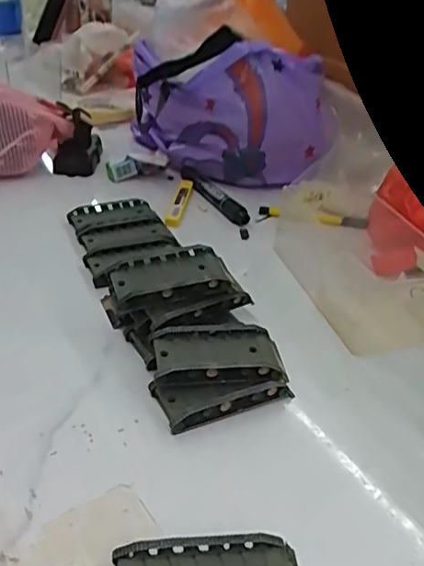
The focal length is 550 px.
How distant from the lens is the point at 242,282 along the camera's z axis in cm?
58.0

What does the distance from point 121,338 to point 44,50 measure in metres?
0.774

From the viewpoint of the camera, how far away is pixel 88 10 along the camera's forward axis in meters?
1.078

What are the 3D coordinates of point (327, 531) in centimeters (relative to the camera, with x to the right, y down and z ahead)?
(6.8, 14.5, 31.3)

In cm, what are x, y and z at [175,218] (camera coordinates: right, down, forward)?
(-4.1, -7.1, 60.5)

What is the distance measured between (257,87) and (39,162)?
0.283 m

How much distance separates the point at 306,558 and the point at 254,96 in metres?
0.497

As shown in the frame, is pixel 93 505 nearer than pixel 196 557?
No

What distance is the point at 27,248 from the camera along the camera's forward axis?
2.439 ft

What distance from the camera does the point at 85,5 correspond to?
1.075 metres

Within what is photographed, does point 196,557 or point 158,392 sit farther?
point 158,392

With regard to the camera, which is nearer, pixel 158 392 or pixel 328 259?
pixel 158 392

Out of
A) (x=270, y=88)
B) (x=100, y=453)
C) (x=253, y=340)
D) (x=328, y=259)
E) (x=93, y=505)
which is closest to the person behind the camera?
(x=93, y=505)

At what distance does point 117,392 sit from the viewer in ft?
1.252

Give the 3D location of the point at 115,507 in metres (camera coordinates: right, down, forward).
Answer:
(-0.056, 0.131, 0.312)

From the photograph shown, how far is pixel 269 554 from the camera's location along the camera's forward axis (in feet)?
0.932

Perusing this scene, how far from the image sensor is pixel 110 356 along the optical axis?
420 mm

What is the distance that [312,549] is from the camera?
30.2 centimetres

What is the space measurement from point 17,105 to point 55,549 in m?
0.521

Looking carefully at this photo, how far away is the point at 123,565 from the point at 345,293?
0.278 metres

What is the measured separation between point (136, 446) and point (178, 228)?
0.984 ft

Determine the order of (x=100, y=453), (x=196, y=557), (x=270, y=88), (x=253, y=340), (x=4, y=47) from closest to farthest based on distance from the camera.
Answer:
(x=196, y=557)
(x=100, y=453)
(x=253, y=340)
(x=270, y=88)
(x=4, y=47)

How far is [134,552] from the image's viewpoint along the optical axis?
27.8 cm
